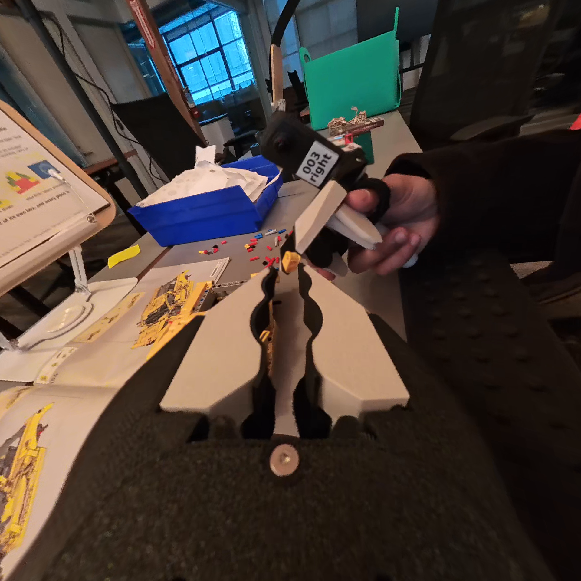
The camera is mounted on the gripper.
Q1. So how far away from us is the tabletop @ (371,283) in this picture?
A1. 12.1 in.

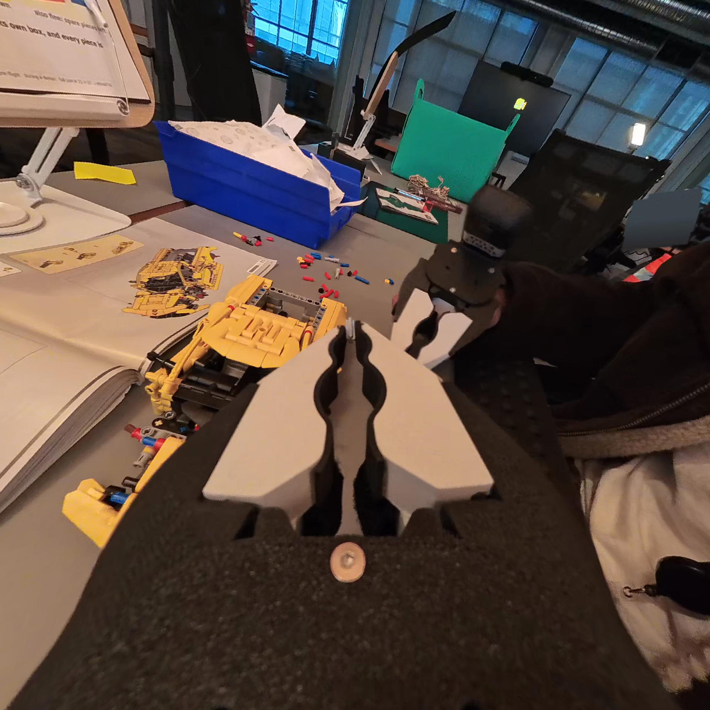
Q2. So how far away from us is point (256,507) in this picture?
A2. 2.4 in.

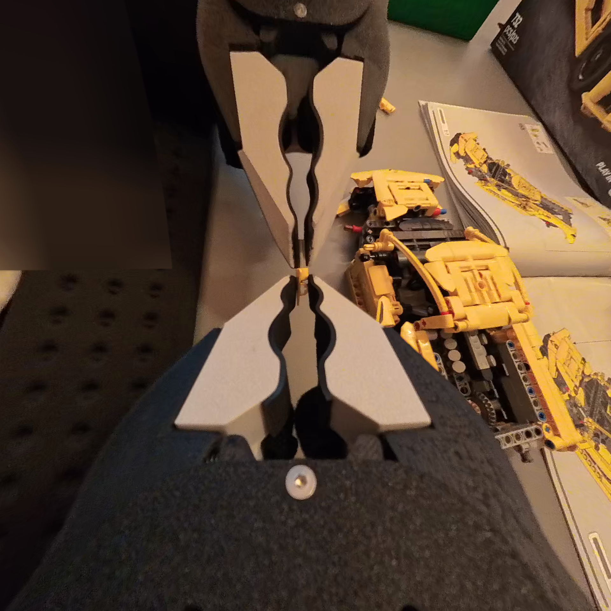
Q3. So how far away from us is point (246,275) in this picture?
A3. 8.4 in.

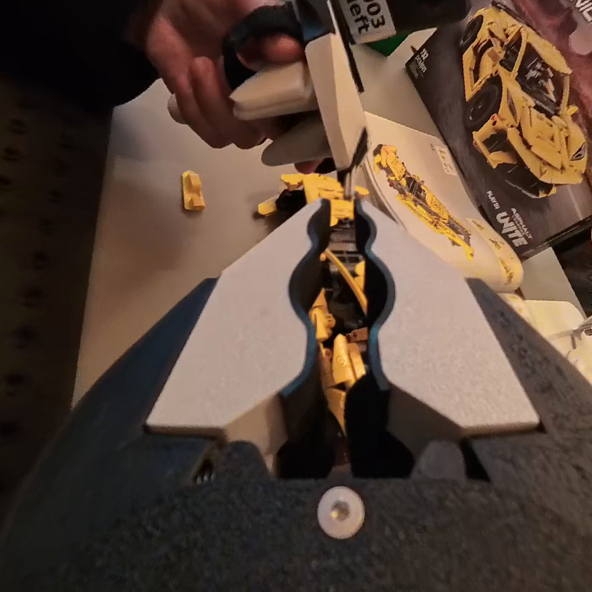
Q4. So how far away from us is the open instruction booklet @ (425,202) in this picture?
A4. 17.9 in.

